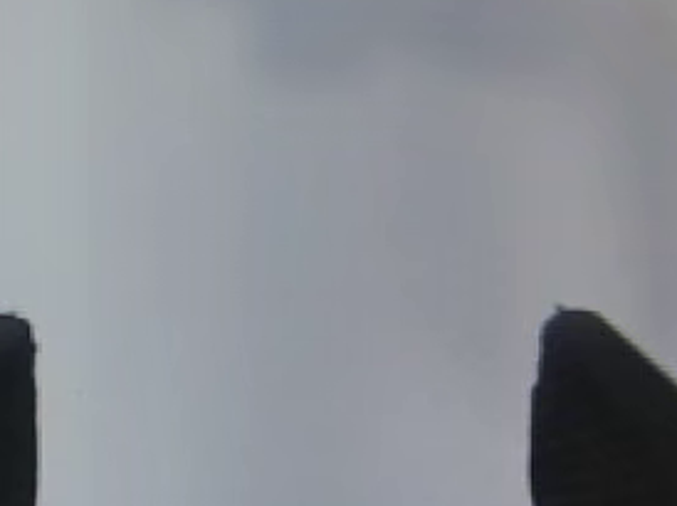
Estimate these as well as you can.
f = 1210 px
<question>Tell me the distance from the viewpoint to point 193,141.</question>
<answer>25.2cm.</answer>
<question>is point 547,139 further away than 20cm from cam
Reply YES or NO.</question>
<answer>YES.</answer>
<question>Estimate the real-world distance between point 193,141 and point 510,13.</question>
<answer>7.5cm.</answer>
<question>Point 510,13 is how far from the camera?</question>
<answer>26.5cm.</answer>
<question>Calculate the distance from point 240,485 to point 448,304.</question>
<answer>5.8cm.</answer>
